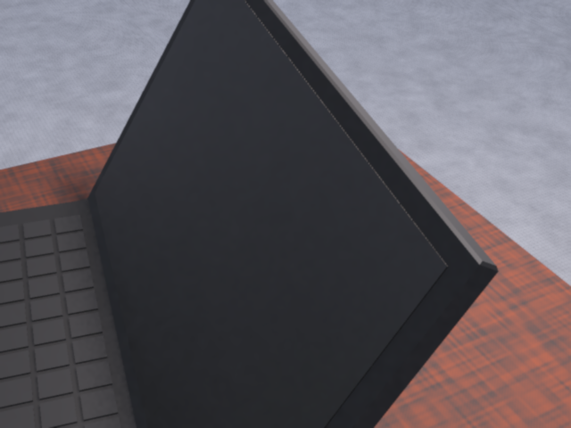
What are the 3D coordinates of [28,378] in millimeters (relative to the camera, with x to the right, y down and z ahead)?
(-128, 82, 392)

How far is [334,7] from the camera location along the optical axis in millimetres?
2498

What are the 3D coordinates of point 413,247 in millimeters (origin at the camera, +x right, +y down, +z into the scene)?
(40, 10, 246)

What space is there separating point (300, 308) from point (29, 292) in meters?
0.217

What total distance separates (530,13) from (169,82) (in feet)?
7.480

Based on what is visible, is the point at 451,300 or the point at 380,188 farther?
the point at 380,188

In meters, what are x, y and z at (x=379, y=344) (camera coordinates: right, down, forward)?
(0.029, 0.041, 0.247)

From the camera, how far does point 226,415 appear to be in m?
0.308

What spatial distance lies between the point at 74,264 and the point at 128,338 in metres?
0.081

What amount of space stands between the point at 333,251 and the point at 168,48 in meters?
0.243

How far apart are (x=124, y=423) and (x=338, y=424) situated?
6.07 inches

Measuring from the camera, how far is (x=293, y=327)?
287 mm

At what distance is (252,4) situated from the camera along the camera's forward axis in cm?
39.5

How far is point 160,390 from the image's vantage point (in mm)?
360

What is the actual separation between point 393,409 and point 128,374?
135 millimetres

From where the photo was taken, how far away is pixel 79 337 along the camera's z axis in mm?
417

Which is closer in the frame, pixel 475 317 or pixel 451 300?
pixel 451 300

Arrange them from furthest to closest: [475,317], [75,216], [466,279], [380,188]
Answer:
[75,216] > [475,317] > [380,188] > [466,279]

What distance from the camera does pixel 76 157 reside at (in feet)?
1.922

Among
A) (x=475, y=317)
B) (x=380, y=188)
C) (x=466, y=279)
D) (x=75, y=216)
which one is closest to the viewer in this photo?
(x=466, y=279)

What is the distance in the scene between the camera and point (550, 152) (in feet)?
5.914

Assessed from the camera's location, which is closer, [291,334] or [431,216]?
[431,216]

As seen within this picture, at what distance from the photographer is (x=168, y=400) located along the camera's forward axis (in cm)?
35.1
